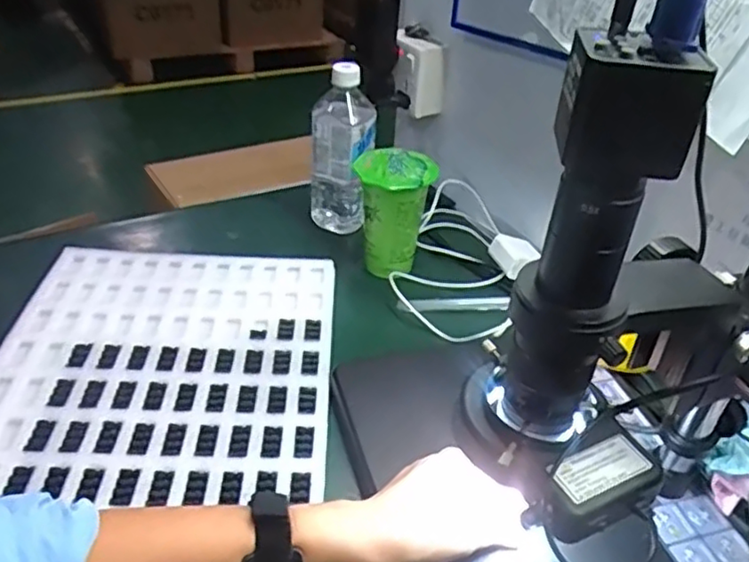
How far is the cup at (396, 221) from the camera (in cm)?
70.8
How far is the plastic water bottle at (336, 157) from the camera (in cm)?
75.7
